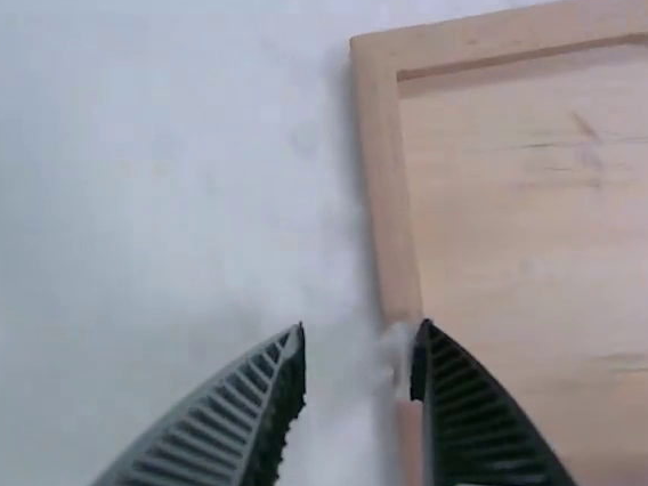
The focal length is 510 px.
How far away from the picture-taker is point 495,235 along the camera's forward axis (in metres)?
0.128

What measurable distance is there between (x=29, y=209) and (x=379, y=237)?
93 mm

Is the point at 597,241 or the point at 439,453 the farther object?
the point at 597,241

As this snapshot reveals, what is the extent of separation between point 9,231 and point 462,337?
0.122 m

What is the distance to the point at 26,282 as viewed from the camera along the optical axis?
0.140m

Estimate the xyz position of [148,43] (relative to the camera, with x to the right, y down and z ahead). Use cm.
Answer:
(-4.4, -5.0, 13.3)

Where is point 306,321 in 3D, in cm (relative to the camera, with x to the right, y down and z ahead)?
(-0.5, 2.0, 13.4)

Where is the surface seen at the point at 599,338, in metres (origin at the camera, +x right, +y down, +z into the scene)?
(0.069, 0.024, 0.127)

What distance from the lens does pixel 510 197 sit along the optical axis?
127 mm

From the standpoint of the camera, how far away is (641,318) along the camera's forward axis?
126 millimetres

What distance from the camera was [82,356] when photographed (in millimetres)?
140

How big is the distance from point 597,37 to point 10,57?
0.147 meters

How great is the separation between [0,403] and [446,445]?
0.408 ft

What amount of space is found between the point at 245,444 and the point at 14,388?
0.291 ft

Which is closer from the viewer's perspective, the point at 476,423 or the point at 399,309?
the point at 476,423

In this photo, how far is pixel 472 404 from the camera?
0.319 feet

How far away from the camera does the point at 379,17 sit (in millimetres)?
127

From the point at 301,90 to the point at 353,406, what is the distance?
0.270 feet

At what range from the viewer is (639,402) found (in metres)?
0.128

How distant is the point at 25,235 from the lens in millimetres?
139
